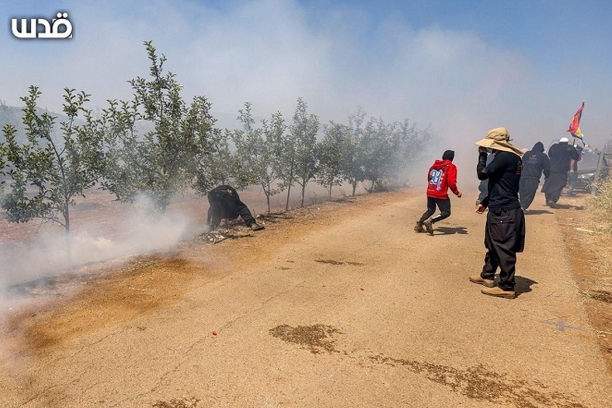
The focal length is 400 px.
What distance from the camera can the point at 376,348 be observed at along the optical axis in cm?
391

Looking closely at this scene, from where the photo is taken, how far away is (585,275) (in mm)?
6204

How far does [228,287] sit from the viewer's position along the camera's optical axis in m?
5.67

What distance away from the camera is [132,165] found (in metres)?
9.07

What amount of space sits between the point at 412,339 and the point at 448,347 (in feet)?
1.21

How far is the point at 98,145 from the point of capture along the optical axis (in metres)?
8.23

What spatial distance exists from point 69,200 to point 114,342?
220 inches

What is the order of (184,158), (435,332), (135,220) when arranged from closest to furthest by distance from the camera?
(435,332) → (184,158) → (135,220)

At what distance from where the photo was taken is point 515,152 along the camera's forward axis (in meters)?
5.51

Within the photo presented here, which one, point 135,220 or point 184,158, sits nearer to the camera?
point 184,158

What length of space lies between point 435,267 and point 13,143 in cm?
763

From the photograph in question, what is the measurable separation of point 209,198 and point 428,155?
2379 centimetres

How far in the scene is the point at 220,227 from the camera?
10.5 metres

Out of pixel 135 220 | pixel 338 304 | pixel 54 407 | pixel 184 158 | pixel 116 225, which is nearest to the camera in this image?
pixel 54 407

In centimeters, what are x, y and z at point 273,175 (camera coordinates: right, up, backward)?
(-116, 100, -1416)

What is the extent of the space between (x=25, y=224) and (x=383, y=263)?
15.8 m

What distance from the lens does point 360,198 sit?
17037 millimetres

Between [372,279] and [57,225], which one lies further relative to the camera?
[57,225]

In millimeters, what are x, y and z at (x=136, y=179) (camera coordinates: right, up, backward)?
(-3828, 561, -9102)

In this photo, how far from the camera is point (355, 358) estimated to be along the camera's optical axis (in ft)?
12.2

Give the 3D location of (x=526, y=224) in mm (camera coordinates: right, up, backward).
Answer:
(5899, -539, -10345)

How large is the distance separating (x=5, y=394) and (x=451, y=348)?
390 cm

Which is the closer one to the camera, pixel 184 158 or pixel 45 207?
pixel 45 207
